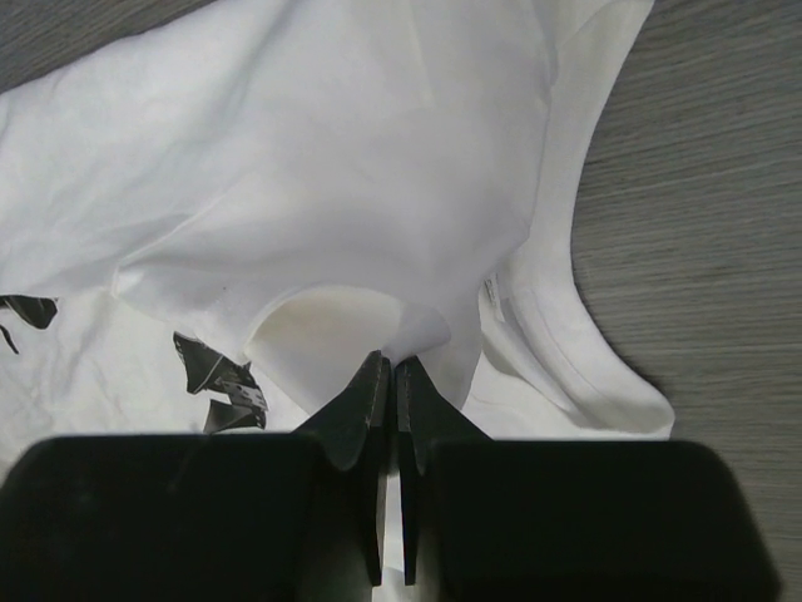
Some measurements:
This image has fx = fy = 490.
- aim check on the white cloth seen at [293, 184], tolerance 1.8 cm
(yes/no)
- no
- In the approach direction, what's the distance between the fingertips and the white cloth, in centimeters? Answer in a sentence.
- Measured along the approach axis, the fingertips are short of the white cloth by 8.8 cm.
